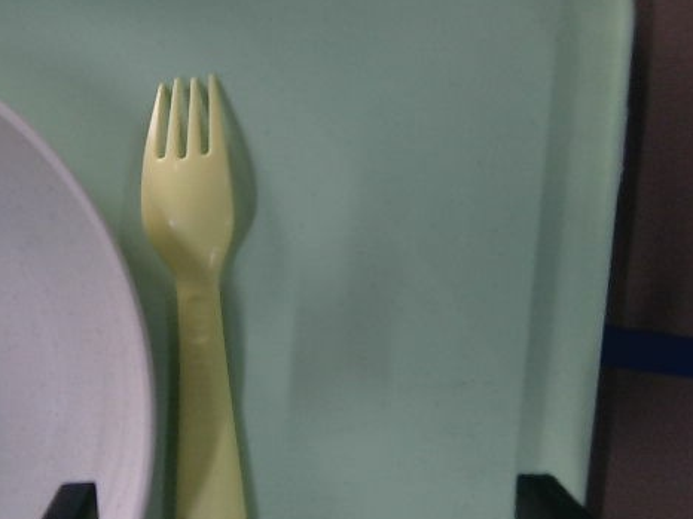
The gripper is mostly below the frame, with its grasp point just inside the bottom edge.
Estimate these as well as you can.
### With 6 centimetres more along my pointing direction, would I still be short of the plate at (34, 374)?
Nope.

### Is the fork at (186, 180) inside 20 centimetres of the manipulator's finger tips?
Yep.

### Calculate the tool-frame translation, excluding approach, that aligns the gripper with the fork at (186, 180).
3.0 centimetres left / 7.2 centimetres up.

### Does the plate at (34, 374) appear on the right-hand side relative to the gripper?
Nope.

